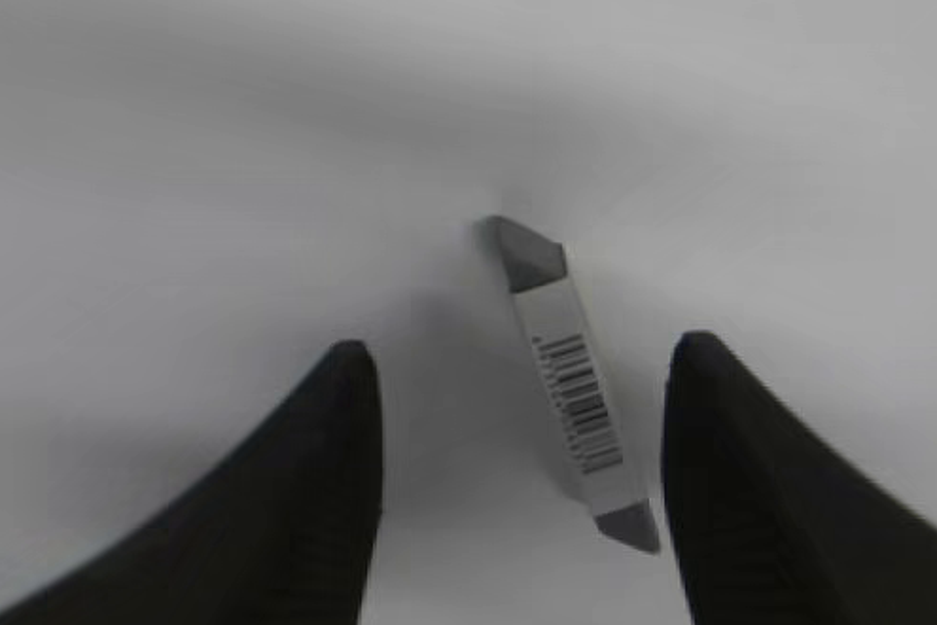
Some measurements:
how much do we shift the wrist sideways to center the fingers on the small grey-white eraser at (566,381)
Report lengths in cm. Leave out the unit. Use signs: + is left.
-0.7
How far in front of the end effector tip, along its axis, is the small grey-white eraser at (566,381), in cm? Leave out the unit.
2.6
